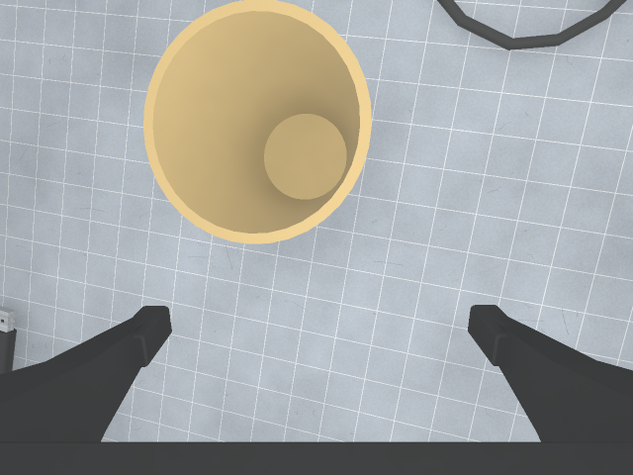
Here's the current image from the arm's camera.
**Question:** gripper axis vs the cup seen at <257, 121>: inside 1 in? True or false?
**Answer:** false

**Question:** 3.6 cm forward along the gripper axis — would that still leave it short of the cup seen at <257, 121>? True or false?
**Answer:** true

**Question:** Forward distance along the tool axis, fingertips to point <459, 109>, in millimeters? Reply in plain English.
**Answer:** Counting only the direction the gripper points, point <459, 109> is ahead of the jaw tips by 83 mm.

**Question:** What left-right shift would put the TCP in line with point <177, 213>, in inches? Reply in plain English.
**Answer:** With respect to the gripper tips, the lateral displacement of point <177, 213> is 2.9 in left.

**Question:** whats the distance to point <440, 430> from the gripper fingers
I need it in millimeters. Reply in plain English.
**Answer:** The distance separating point <440, 430> from the fingertips is 122 mm.

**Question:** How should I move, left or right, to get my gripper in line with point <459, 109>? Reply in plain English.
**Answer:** To center on point <459, 109>, the arm must translate right.

